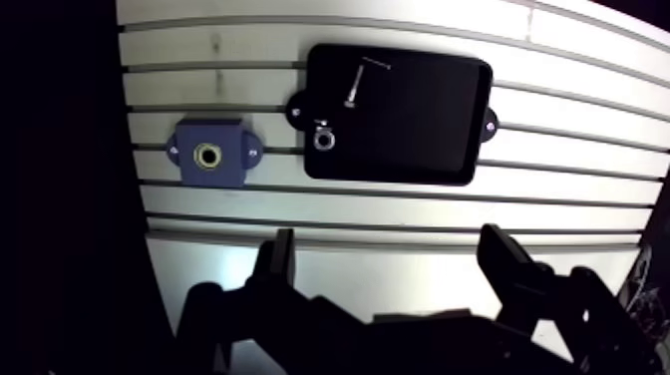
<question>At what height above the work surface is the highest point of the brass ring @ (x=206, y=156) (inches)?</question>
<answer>1.0</answer>
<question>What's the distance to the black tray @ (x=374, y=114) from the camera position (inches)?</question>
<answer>16.1</answer>
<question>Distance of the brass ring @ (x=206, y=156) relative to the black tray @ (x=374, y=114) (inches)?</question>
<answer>7.6</answer>
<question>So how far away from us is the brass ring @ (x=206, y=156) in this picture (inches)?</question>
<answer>16.7</answer>
